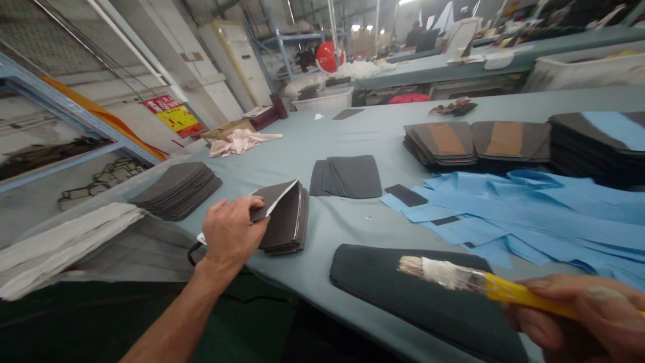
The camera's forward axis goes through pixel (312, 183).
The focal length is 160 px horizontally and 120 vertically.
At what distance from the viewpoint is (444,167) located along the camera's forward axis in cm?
38.3

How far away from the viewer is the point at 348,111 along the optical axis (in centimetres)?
100.2

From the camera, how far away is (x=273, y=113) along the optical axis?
113.9cm

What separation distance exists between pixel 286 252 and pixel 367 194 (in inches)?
10.25

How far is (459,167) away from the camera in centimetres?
37.4

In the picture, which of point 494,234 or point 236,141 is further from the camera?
point 236,141

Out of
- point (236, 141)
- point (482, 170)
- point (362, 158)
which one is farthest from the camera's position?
point (236, 141)

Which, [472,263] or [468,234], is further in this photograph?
[468,234]

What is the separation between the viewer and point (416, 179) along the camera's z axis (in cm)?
42.6

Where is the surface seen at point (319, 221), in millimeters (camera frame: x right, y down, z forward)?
(16, 118, 376)

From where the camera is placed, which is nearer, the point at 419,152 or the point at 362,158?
the point at 419,152

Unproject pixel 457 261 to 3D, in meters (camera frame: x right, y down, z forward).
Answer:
(0.225, 0.160, 0.248)

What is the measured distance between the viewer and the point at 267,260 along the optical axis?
1.043 feet

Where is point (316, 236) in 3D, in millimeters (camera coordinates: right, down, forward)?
(8, 151, 346)

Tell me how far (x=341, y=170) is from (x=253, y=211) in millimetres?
316

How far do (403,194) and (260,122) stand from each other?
1026mm

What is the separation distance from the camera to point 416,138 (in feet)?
1.569

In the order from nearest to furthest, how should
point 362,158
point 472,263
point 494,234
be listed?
point 472,263 → point 494,234 → point 362,158

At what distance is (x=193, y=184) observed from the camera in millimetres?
513

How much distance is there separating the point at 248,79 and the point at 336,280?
368.5 centimetres

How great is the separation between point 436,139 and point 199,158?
1082 mm

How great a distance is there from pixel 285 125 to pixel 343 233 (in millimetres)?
959

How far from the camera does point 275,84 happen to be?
362.8 centimetres
